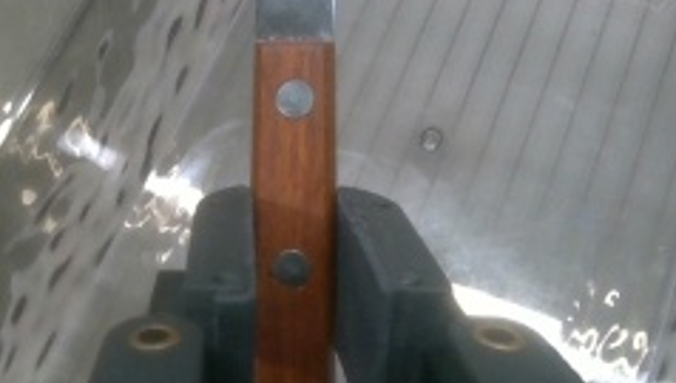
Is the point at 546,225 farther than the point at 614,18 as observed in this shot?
No

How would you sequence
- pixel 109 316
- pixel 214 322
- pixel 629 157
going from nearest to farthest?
pixel 214 322
pixel 109 316
pixel 629 157

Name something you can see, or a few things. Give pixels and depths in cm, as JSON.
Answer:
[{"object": "wooden-handled steel knife", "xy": [293, 208], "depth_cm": 8.3}]

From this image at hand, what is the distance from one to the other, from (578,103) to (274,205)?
0.482 ft

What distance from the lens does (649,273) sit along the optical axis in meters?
0.18

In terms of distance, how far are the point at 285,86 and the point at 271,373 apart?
0.04 metres

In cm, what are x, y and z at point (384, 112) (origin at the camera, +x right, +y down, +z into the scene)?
(1.4, -2.5, 19.8)

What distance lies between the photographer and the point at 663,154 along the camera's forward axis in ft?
0.65

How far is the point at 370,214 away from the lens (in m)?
0.09

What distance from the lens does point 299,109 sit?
8.2 centimetres

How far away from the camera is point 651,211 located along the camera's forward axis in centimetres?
19.1

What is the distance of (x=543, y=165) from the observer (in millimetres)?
195

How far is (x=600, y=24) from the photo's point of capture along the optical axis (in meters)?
0.21

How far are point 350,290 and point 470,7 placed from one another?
0.509ft

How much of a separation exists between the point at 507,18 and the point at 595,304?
9.3cm

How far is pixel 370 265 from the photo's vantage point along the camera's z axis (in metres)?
0.08

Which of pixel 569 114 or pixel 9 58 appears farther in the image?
pixel 569 114

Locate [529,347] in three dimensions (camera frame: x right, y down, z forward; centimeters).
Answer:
(2.0, 1.7, 7.0)
